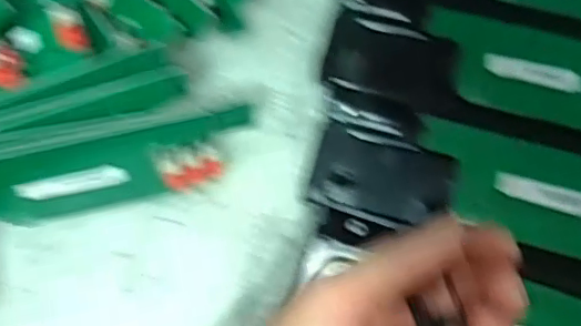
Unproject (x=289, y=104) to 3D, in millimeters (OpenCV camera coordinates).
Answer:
(0, -33, 353)

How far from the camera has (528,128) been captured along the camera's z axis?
1.144 ft

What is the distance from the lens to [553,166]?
0.341 metres

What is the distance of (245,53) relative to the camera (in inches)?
14.19

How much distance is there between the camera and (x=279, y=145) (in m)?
0.351

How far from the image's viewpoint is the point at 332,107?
348 millimetres

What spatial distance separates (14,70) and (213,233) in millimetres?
129

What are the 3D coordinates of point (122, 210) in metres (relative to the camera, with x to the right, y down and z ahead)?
(-0.089, 0.024, 0.338)

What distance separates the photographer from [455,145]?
34.1cm

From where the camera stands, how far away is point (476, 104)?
34.8cm

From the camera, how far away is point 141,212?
0.338m

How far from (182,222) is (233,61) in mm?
95

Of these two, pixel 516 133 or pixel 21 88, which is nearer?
pixel 21 88

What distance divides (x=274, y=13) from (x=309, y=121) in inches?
2.86

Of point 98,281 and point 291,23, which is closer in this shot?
point 98,281

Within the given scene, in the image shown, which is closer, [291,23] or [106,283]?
[106,283]

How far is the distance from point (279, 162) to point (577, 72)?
0.573 feet

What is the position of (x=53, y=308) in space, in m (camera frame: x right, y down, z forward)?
(-0.118, 0.071, 0.324)

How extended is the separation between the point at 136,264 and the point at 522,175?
0.206 m

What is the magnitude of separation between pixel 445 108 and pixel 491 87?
0.097 ft

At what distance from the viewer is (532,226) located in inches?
13.13
